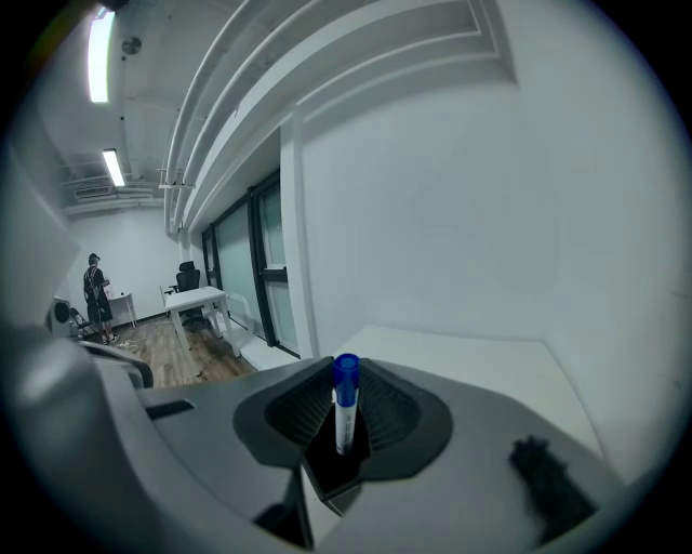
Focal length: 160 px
Which is closer: pixel (275, 176), the blue cap at (346, 398)? Answer in a sentence.
The nearer one is the blue cap at (346, 398).
Next: pixel (470, 170) or pixel (297, 226), which is closer to the camera? Tell me briefly.
Pixel (470, 170).
how far between pixel (470, 170) and the blue cap at (346, 398)
Tell me briefly.
Somewhere around 56.1 centimeters.
Depth of pixel (256, 183) from the viewer? Answer in a sentence.
Its depth is about 123.6 centimeters.
Distance, pixel (256, 183) to pixel (297, 226)? Tell me briefly.
About 101.6 centimeters apart.
distance camera pixel (231, 267)
Answer in a sentence.
It's 194.7 centimeters away.
What distance is there between pixel (275, 176) and pixel (321, 222)? Tell me briefly.
approx 83.7 centimeters
How far is pixel (439, 139) from where the picture was taken? Tell me briefly.
Around 35.9 centimeters.
